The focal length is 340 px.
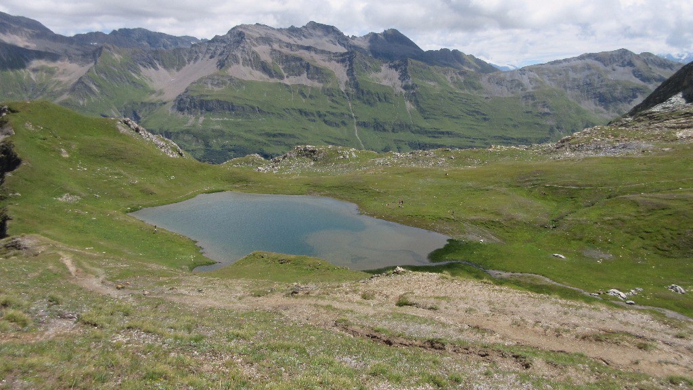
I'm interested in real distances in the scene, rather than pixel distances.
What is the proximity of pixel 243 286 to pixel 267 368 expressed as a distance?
29612mm

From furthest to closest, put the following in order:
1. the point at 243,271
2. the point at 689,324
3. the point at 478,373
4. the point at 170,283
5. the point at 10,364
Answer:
the point at 243,271 > the point at 170,283 > the point at 689,324 > the point at 478,373 > the point at 10,364

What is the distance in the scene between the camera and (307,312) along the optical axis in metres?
38.3

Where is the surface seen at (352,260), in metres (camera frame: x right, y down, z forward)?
(1.35, 13.72, 72.44)

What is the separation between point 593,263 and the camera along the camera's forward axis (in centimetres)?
6812

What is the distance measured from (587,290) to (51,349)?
66436 millimetres

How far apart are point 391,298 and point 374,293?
256 centimetres

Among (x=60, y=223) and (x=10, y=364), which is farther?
(x=60, y=223)

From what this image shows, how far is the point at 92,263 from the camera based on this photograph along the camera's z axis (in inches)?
2156

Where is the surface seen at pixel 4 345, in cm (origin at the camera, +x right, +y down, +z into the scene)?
(-1922, 846, 1938)

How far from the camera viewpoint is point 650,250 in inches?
2739

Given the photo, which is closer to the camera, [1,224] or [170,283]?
[170,283]

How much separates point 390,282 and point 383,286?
7.04 ft

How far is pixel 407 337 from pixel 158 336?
2059 cm

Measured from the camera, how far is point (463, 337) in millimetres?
32344

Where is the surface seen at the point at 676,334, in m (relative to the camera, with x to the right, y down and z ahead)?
(34.24, 14.50, 35.78)

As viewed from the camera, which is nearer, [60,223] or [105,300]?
[105,300]

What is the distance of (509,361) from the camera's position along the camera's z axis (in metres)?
27.8

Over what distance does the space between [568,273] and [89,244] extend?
92256mm

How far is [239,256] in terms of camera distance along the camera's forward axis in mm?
73125

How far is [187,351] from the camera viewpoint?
2342 centimetres

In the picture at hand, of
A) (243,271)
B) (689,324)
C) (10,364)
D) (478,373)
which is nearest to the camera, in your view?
(10,364)

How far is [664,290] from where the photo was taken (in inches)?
2140
